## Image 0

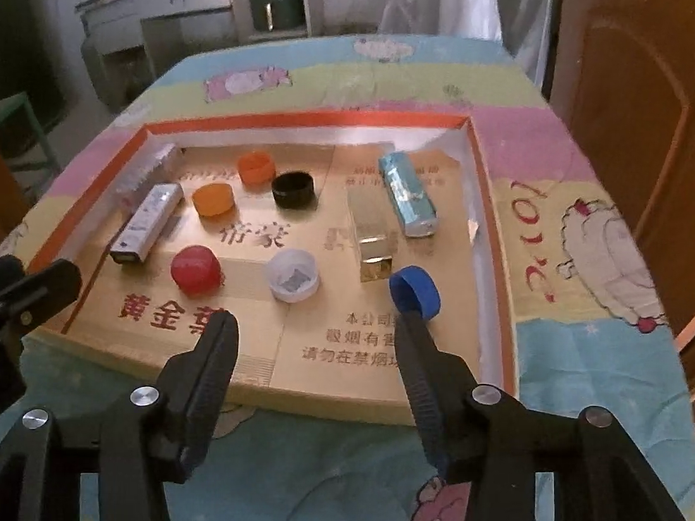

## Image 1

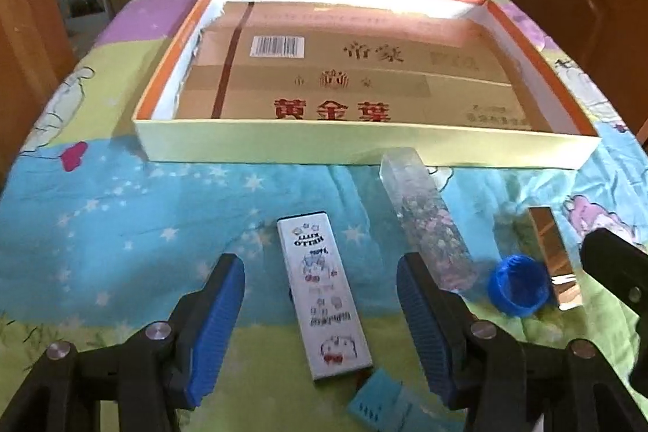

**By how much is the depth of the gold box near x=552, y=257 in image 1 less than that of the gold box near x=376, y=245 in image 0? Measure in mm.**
63mm.

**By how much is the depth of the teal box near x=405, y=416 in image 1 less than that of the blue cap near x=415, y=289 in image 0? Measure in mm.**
69mm.

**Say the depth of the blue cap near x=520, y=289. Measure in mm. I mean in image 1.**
About 151mm.

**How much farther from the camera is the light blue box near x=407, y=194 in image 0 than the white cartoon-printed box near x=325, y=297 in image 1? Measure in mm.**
106mm.

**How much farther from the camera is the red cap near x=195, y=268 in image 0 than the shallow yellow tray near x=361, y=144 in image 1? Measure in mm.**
34mm.

